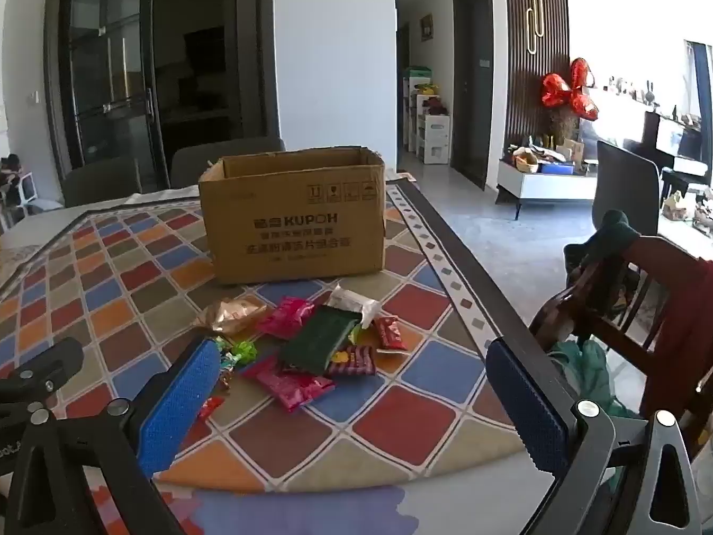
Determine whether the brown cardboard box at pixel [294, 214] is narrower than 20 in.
yep
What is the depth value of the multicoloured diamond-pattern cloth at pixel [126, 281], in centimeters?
43.8
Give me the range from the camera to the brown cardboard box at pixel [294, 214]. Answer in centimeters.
39.1
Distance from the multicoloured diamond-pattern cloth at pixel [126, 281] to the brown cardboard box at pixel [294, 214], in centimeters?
31.9
